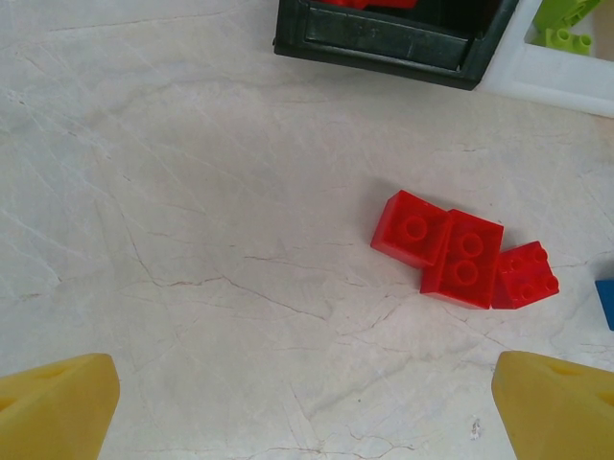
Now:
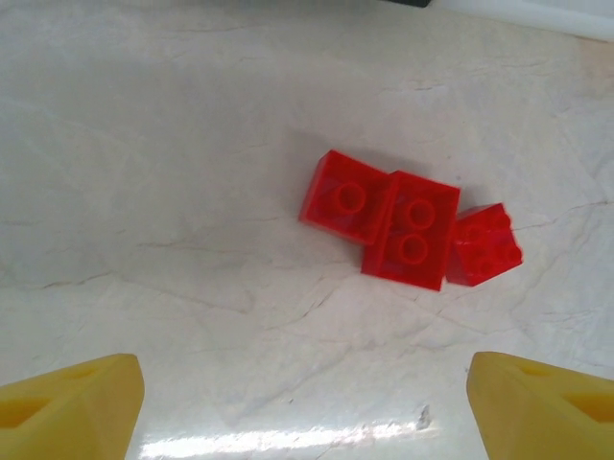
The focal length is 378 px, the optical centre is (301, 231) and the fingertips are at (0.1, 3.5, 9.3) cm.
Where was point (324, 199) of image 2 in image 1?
[395, 228]
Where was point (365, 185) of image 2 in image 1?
[426, 219]
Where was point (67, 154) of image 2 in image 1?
[198, 185]
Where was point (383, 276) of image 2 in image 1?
[441, 292]
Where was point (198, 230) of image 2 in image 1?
[290, 249]
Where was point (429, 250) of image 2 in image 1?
[479, 274]
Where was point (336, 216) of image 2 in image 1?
[404, 241]
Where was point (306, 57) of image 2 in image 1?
[377, 124]
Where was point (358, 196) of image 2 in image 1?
[421, 227]
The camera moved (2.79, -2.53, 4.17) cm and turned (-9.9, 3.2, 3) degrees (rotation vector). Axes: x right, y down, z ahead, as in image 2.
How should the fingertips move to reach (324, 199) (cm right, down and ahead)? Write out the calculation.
In image 1: (395, 228)
Lens distortion: small
Corrected for the turn = (395, 228) rotated by (9.9, -3.2, -3) degrees = (372, 158)
Shift in x = 372 − 324 = 48 px
Pixels from centre = 372 − 301 = 71 px
Depth = (focal length × move right − pixels from centre × move ahead) ÷ shift = (378 × 2.79 − 71 × 4.17) ÷ 48 = (1054.62 − 296.07) ÷ 48 = 758.55 ÷ 48 = 15.8 cm
Right of the camera = (x − centre x) × depth ÷ focal length = (324 − 301) × 15.8 ÷ 378 = 1.0 cm
Down from the camera = (y − centre y) × depth ÷ focal length = (199 − 231) × 15.8 ÷ 378 = -1.3 cm
From the fingertips = (right, down, depth) − fingertips = (1.0, -1.3, 15.8) − (0.1, 3.5, 9.3) = (0.9, -4.8, 6.5) cm
If I closed now, would that point be between the fingertips? no
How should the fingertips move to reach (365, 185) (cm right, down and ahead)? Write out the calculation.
In image 1: (426, 219)
Lens distortion: small
Corrected for the turn = (426, 219) rotated by (9.9, -3.2, -3) degrees = (403, 147)
Shift in x = 403 − 365 = 38 px
Pixels from centre = 403 − 301 = 102 px
Depth = (focal length × move right − pixels from centre × move ahead) ÷ shift = (378 × 2.79 − 102 × 4.17) ÷ 38 = (1054.62 − 425.34) ÷ 38 = 629.28 ÷ 38 = 16.6 cm
Right of the camera = (x − centre x) × depth ÷ focal length = (365 − 301) × 16.6 ÷ 378 = 2.8 cm
Down from the camera = (y − centre y) × depth ÷ focal length = (185 − 231) × 16.6 ÷ 378 = -2.0 cm
From the fingertips = (right, down, depth) − fingertips = (2.8, -2.0, 16.6) − (0.1, 3.5, 9.3) = (2.7, -5.5, 7.3) cm
If I closed now, would that point be between the fingertips? no
